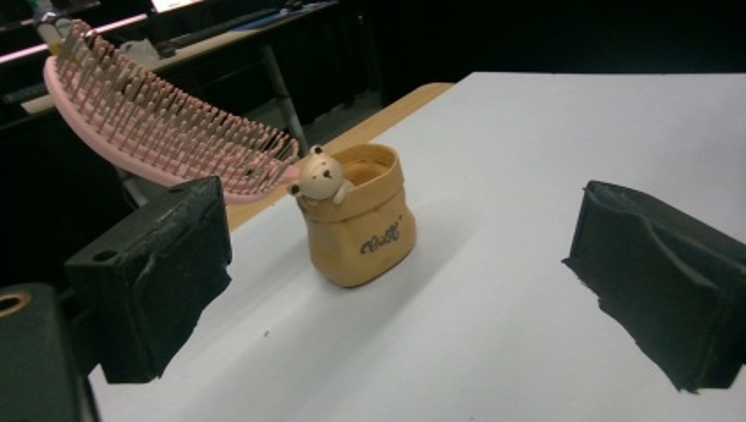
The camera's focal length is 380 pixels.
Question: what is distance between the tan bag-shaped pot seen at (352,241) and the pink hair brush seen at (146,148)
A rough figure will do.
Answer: It comes to 13 cm.

